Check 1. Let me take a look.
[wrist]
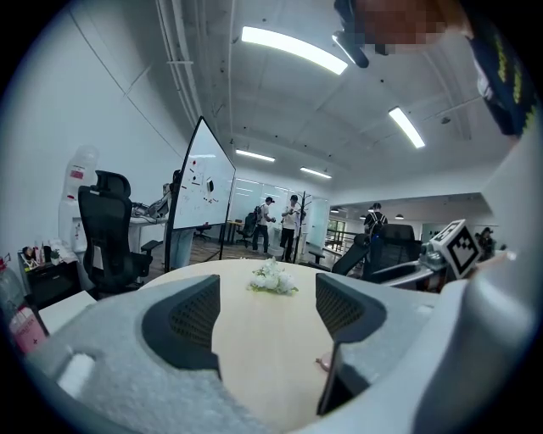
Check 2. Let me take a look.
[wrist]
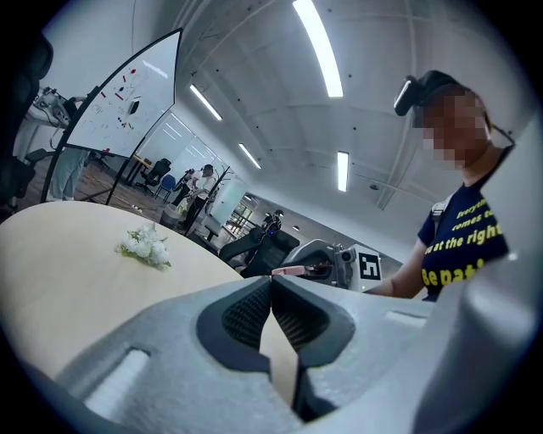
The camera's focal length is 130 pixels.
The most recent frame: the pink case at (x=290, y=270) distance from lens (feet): 0.6
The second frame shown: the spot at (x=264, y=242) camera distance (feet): 4.9
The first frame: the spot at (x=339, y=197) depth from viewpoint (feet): 15.9
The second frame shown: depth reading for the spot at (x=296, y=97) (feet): 7.2
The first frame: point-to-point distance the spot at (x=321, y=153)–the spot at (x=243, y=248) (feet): 14.2
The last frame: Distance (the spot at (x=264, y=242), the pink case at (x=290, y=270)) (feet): 4.4
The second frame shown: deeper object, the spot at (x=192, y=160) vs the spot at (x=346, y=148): spot at (x=192, y=160)
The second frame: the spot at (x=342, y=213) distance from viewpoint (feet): 12.6
